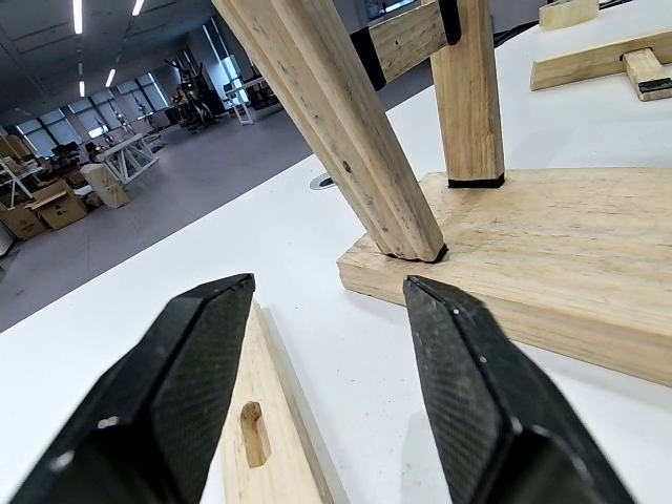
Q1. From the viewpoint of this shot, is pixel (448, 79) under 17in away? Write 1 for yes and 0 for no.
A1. 1

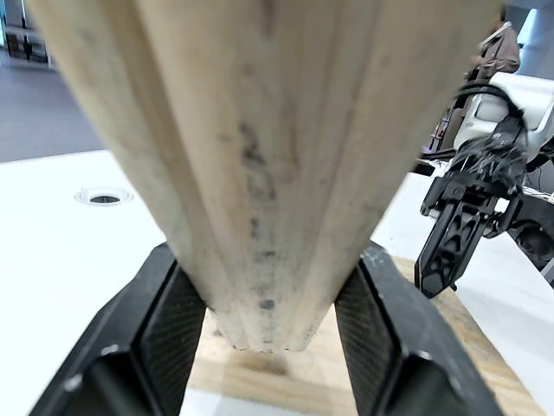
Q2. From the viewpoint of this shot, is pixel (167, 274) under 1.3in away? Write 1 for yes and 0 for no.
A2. 0

